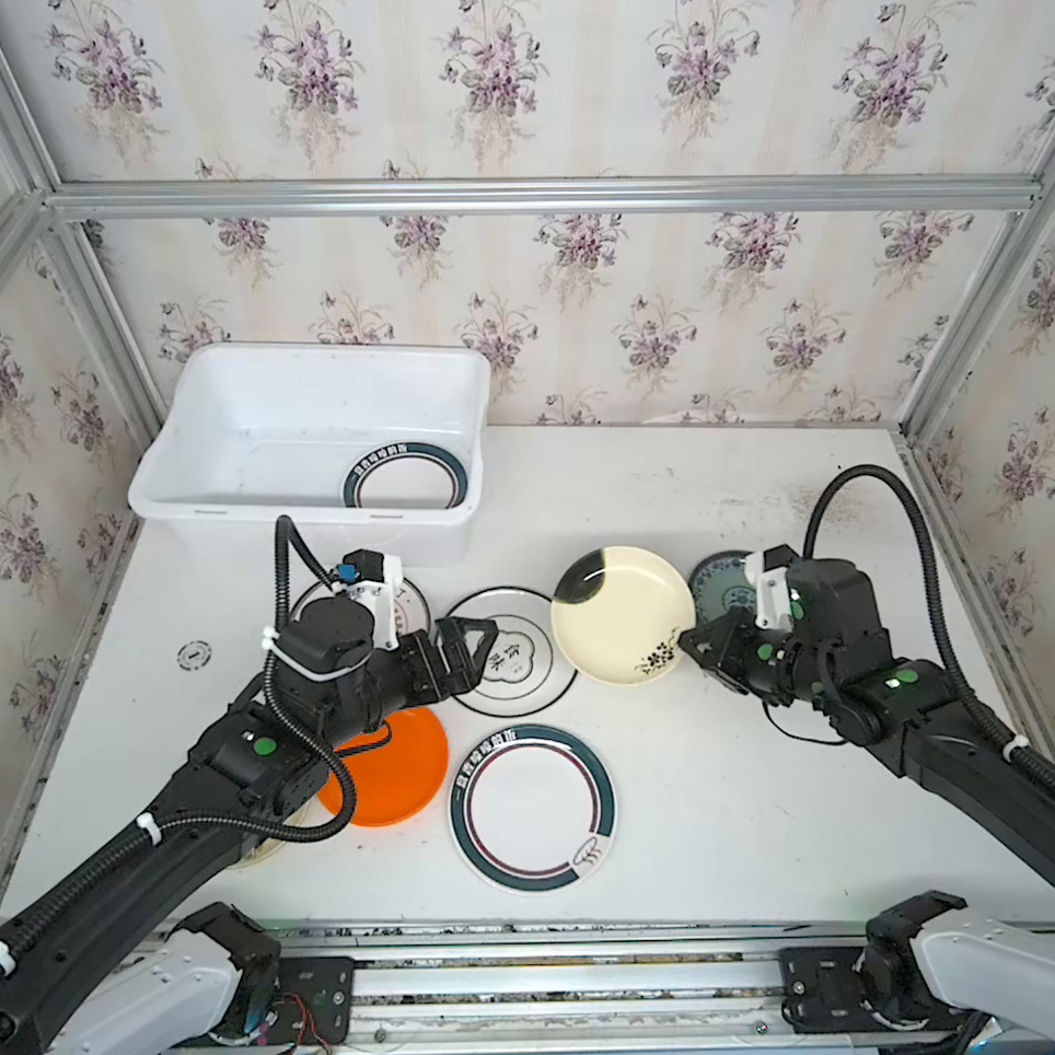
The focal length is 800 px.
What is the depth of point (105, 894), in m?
0.462
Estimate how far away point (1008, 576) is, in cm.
108.8
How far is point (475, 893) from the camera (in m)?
0.807
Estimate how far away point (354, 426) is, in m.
1.237
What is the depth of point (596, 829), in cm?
84.0
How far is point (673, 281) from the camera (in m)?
1.131
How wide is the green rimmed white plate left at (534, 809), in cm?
17.9
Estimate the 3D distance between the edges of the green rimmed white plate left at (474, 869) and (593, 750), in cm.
17.6
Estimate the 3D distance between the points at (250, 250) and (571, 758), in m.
0.785
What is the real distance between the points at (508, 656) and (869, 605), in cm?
45.7
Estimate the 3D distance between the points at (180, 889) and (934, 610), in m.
0.555
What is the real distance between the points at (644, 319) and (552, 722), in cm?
59.9
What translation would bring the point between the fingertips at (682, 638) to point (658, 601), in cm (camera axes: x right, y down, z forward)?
-2.2, -3.7, 1.7
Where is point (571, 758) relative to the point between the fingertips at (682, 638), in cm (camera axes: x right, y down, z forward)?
-11.2, 14.2, 5.0
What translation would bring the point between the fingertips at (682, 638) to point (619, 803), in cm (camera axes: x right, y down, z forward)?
-6.3, 17.9, 1.5
